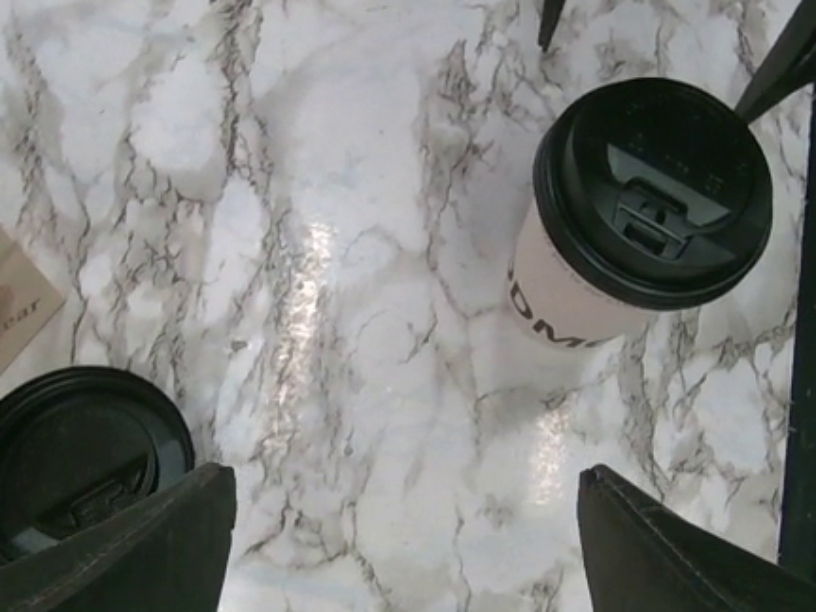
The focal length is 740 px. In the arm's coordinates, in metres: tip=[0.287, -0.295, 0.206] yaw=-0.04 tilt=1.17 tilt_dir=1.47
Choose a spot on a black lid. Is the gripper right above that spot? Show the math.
Black lid: at (84, 441)
Spot straight below the gripper: (359, 554)
Gap right in the picture ≈ -0.120 m
Gap up in the picture ≈ 0.044 m
Picture right, in the arm's axes = (cos(yaw), sin(yaw)) = (cos(-0.04), sin(-0.04)) = (0.999, -0.040)
Picture up, in the arm's axes = (-sin(yaw), cos(yaw)) = (0.040, 0.999)
Move = gap right · picture right + gap up · picture up = -0.120 · (0.999, -0.040) + 0.044 · (0.040, 0.999) = (-0.118, 0.049) m
Target = tip + move = (0.287, -0.295) + (-0.118, 0.049) = (0.169, -0.246) m
Length of the move = √((-0.118)² + 0.049²) = 0.128 m
Lined up (within 0.02 m)? 0.128 ≥ 0.02, so no
